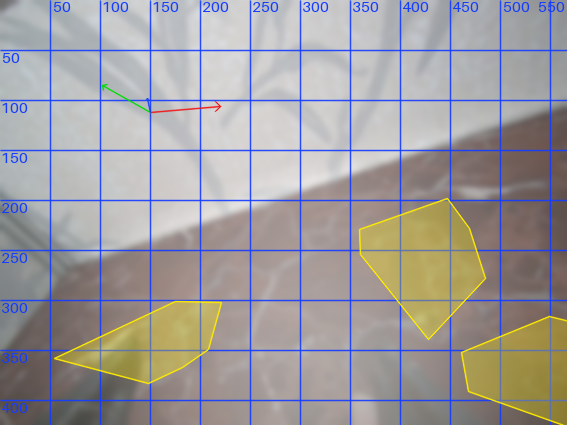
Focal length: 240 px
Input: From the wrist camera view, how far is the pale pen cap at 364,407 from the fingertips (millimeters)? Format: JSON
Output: {"result_mm": 119}
